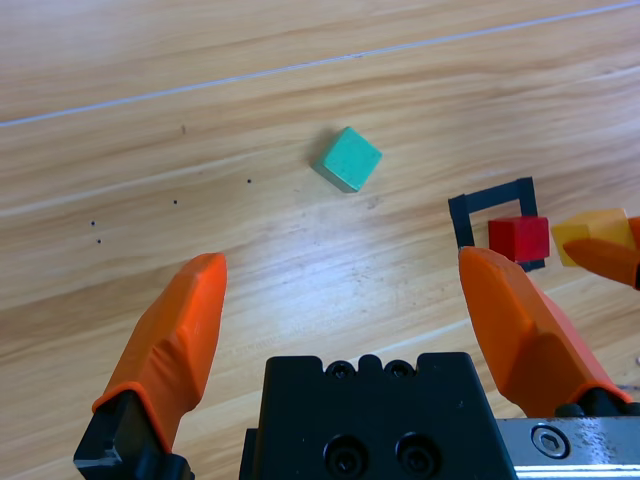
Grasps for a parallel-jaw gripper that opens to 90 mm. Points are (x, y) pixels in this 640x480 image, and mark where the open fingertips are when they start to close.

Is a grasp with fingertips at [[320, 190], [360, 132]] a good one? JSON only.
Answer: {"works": true}

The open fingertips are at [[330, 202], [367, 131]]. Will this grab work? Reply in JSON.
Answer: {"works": true}

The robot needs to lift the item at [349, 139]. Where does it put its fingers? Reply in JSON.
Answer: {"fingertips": [[315, 140], [368, 183]]}

